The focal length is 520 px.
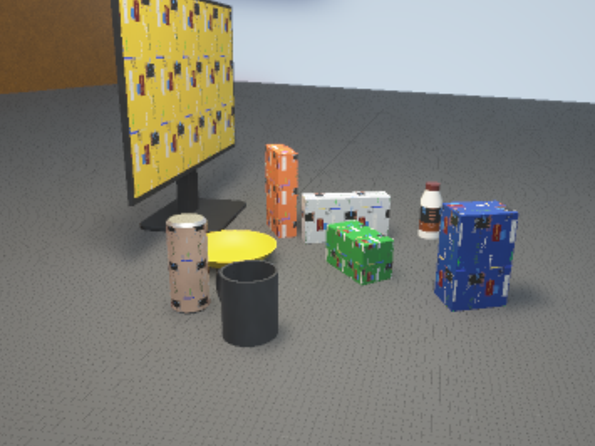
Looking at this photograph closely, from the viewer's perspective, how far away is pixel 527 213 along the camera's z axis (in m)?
1.229

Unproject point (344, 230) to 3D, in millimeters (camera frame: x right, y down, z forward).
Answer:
(83, 12, 896)

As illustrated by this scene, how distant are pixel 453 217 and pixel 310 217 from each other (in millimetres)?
343

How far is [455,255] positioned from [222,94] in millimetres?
769

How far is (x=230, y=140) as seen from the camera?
1375mm

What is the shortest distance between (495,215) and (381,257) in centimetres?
20.7

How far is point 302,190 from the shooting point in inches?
55.79

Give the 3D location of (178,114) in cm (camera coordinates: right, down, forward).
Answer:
(-22.3, -21.0, 104.5)

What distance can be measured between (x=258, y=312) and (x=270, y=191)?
45.1cm

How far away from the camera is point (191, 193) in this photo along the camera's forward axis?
1170 mm

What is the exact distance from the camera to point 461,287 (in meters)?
0.749

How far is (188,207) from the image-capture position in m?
1.162

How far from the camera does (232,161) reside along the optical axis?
1745mm

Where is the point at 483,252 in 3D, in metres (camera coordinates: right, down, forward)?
(0.273, 0.042, 0.736)

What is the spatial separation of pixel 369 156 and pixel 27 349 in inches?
54.14

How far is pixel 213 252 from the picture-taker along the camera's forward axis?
981mm

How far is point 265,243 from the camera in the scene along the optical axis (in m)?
0.983
